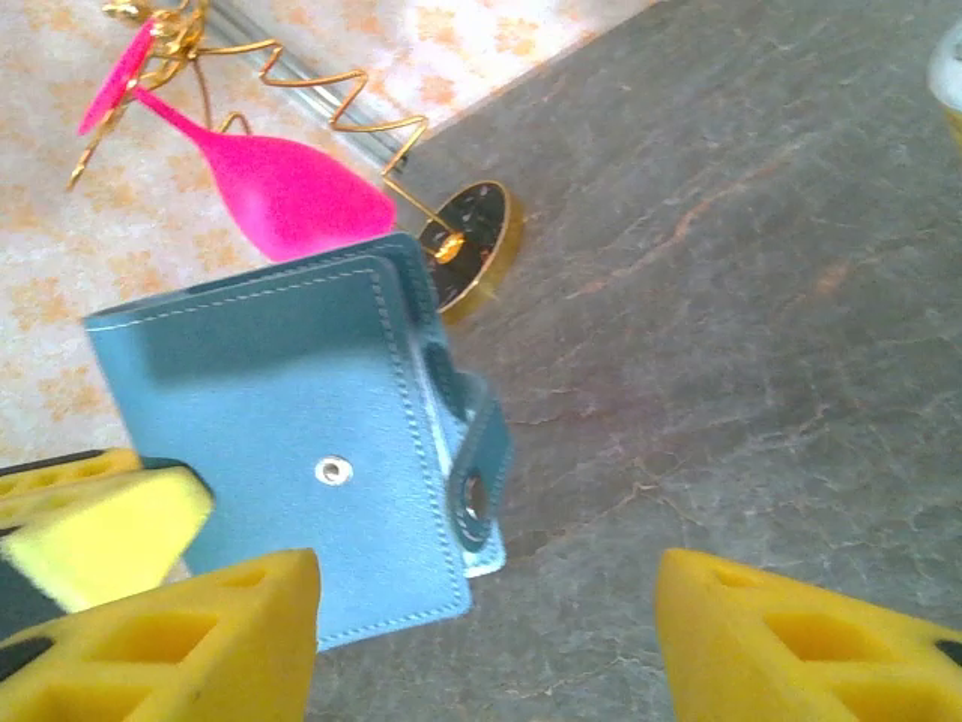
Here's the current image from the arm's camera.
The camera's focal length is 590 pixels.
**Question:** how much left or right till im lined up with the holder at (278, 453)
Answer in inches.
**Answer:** 2.1 to the left

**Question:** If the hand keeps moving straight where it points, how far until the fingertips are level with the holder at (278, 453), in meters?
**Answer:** 0.054

